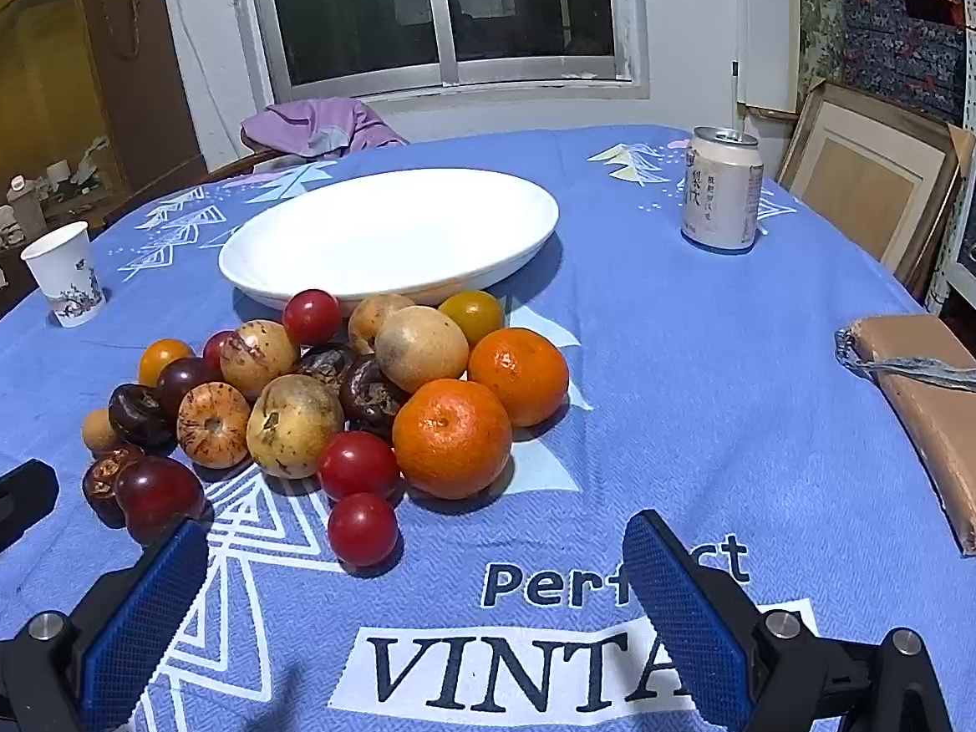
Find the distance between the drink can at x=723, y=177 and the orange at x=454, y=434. 29.4 cm.
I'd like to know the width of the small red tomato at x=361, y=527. 2.5 cm.
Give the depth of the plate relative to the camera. 41.0 cm.
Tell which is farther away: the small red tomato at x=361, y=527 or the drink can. The drink can.
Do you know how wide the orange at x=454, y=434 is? 4.5 cm.
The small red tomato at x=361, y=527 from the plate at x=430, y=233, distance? 29.0 cm.
